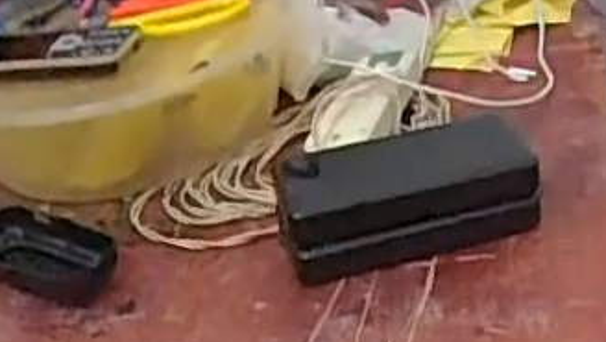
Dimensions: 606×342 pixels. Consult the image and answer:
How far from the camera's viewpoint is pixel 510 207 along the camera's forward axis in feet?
2.02

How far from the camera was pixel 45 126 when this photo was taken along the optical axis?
2.352 ft

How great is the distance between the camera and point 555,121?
740mm

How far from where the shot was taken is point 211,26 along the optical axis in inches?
28.10

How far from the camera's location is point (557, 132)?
0.73 meters

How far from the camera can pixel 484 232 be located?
619 millimetres

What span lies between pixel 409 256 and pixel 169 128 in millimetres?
203

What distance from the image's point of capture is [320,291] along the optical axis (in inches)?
24.14

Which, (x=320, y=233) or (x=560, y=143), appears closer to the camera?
(x=320, y=233)

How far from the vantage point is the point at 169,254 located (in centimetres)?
67.0

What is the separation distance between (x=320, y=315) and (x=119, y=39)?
0.24 m

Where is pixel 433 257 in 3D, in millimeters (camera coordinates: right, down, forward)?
(77, 51, 612)

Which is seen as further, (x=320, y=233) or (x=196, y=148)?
(x=196, y=148)

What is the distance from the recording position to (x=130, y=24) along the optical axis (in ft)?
2.40

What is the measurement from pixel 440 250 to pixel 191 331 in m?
0.15

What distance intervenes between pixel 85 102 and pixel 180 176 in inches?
3.98

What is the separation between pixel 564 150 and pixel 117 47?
1.020 ft

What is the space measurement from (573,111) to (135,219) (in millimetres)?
321

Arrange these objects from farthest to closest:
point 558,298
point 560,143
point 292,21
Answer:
point 292,21
point 560,143
point 558,298

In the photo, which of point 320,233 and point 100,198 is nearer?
point 320,233

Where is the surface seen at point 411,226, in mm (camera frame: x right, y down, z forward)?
(64, 33, 612)

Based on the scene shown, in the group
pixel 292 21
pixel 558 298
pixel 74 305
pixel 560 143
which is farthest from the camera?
pixel 292 21

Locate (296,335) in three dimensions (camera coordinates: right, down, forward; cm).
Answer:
(-0.3, 9.2, 58.4)
